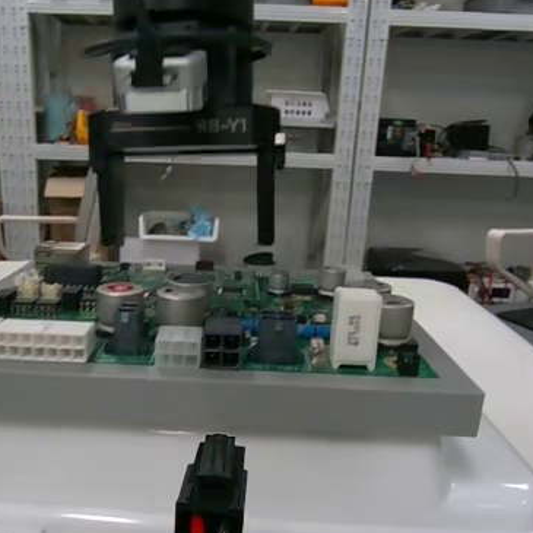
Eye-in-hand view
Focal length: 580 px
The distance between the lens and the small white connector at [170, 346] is 7 inches.
